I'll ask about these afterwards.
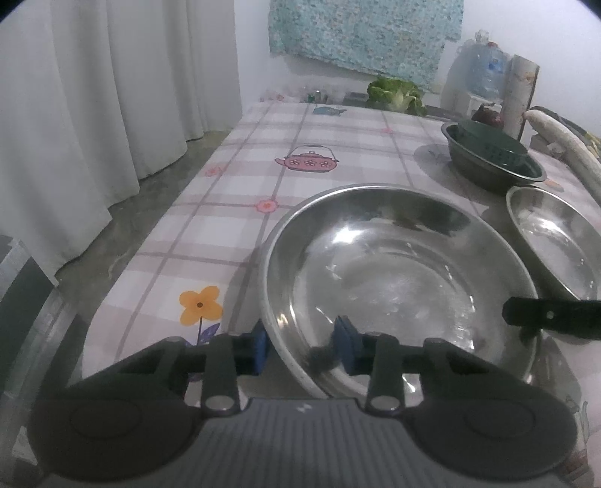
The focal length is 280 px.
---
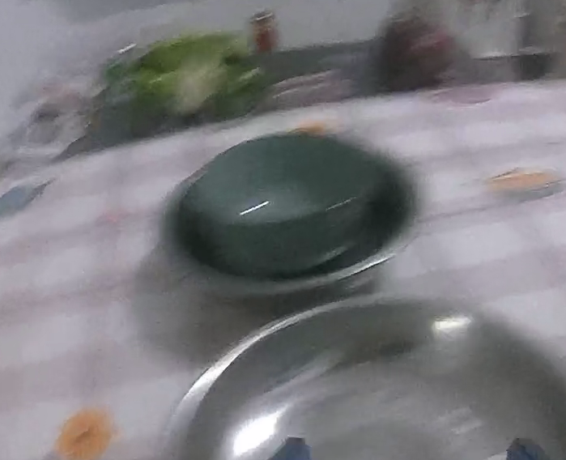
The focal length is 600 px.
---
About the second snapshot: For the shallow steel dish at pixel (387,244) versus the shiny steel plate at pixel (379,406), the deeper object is the shallow steel dish.
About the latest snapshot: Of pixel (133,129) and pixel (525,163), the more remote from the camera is pixel (133,129).
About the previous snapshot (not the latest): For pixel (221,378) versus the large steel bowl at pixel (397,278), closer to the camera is pixel (221,378).
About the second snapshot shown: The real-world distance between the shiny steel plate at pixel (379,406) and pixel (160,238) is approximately 0.166 m.
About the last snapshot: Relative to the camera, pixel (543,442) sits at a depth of 0.251 m.
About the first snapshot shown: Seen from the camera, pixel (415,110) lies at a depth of 0.593 m.
